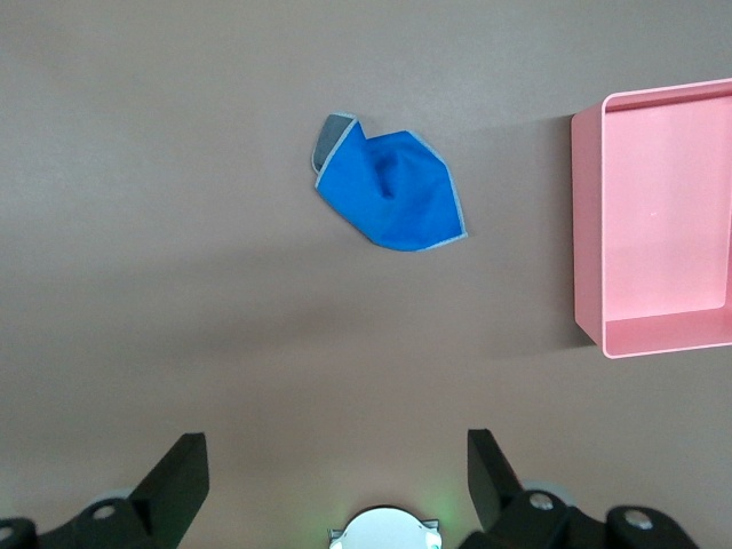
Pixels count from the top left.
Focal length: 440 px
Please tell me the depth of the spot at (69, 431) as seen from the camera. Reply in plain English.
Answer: The z-distance from the camera to the spot at (69, 431) is 713 millimeters.
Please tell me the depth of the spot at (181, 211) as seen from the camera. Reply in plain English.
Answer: The z-distance from the camera to the spot at (181, 211) is 624 millimeters.
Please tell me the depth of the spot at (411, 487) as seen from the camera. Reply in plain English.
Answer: The z-distance from the camera to the spot at (411, 487) is 730 millimeters.
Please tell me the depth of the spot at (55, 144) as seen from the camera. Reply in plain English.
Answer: The z-distance from the camera to the spot at (55, 144) is 604 millimeters.
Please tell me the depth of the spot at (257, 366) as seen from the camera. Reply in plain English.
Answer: The z-distance from the camera to the spot at (257, 366) is 680 millimeters.
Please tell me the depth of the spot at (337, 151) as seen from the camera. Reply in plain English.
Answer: The z-distance from the camera to the spot at (337, 151) is 562 millimeters.
